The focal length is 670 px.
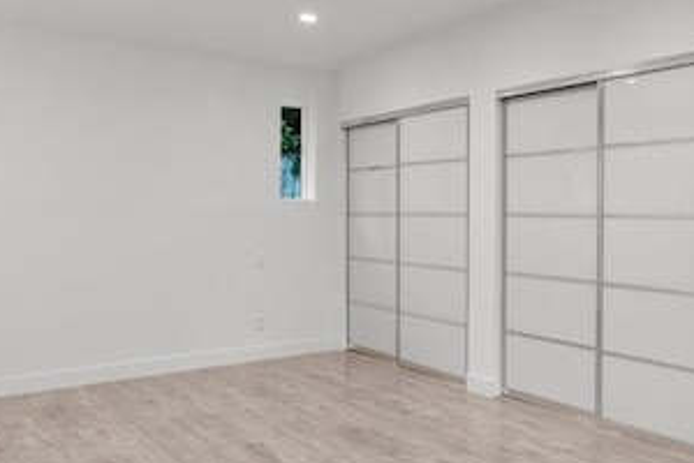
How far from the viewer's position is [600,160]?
13.3 feet

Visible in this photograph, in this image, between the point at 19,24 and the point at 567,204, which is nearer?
the point at 567,204

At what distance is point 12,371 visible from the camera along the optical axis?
5.79 m

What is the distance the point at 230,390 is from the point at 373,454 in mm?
1986

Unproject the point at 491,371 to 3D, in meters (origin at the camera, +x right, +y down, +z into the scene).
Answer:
(1.12, 1.06, 4.99)

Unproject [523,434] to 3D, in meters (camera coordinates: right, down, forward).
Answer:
(1.12, 1.26, 4.06)

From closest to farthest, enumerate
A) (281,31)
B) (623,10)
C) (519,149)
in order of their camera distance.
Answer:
(623,10)
(519,149)
(281,31)

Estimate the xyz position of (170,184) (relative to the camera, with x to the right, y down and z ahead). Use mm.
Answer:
(-1466, -422, 6318)

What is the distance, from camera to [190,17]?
537cm

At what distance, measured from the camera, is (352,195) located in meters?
6.95

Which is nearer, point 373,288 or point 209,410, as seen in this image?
point 209,410

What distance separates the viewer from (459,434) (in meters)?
4.15

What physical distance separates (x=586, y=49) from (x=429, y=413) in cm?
267

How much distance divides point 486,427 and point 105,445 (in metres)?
2.29

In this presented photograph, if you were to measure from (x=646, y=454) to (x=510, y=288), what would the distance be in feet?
5.34

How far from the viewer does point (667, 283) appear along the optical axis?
3633mm

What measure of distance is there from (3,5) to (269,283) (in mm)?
3039

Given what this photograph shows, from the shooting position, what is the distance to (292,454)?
13.1 feet

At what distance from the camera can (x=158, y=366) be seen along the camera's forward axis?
6254mm

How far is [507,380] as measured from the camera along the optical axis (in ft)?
16.1

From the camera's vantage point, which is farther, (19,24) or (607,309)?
(19,24)

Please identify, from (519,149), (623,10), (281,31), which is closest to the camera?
(623,10)

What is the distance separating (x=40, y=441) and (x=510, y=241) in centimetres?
325
